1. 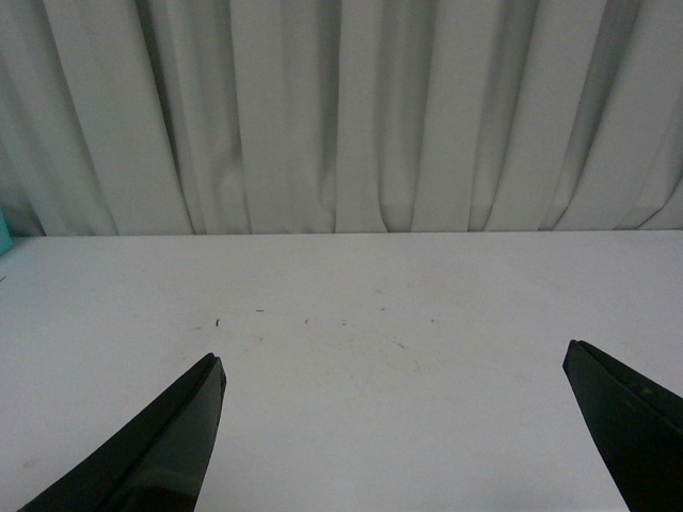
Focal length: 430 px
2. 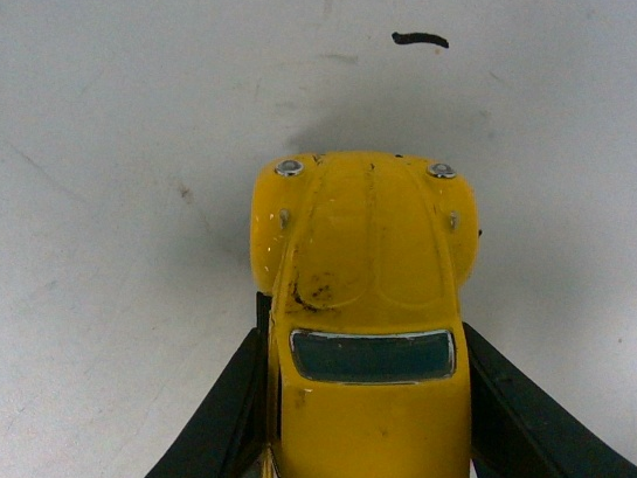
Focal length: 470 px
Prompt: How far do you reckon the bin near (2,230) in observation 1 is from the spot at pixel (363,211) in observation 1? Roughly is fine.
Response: Close to 566 millimetres.

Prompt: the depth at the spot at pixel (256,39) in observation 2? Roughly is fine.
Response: 106 millimetres, roughly.

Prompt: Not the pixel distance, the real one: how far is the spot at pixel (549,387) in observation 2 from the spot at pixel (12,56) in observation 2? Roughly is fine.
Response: About 158 millimetres apart.

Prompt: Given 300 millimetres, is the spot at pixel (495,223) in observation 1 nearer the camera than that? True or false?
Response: false

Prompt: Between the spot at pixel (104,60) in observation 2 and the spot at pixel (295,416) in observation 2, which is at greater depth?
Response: My answer is the spot at pixel (104,60) in observation 2.

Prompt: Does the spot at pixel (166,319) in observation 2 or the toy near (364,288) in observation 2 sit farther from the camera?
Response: The spot at pixel (166,319) in observation 2 sits farther back.

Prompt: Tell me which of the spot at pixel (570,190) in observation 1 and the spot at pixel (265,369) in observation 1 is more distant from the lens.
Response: The spot at pixel (570,190) in observation 1.

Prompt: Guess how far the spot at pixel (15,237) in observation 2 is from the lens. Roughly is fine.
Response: Maybe 100 millimetres.

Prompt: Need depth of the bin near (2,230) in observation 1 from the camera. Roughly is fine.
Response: I'd say 661 millimetres.

